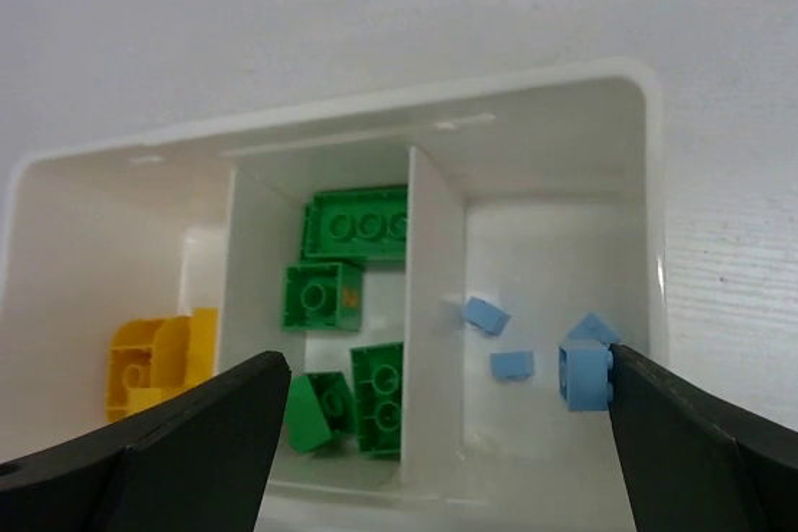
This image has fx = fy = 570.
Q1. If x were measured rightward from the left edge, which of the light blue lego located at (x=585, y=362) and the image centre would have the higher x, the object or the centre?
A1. the object

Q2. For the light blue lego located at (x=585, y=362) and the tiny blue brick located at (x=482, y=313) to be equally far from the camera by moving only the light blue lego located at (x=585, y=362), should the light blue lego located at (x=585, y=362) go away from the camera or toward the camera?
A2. away from the camera

